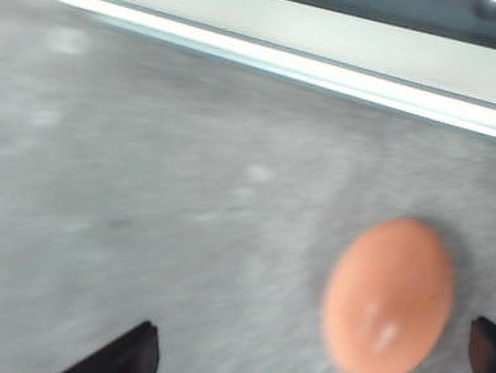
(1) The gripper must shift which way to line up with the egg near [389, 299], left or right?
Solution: right
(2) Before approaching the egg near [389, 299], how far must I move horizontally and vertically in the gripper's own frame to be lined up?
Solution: 24 millimetres right / 27 millimetres down
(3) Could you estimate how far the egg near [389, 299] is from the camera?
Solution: approximately 190 millimetres
